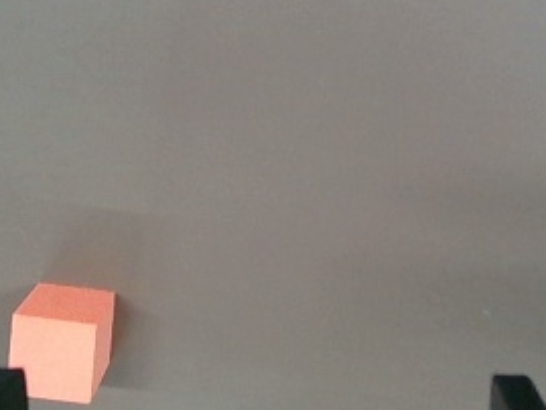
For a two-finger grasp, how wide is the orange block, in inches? 2.9 inches
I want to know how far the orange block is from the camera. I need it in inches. 21.8 inches
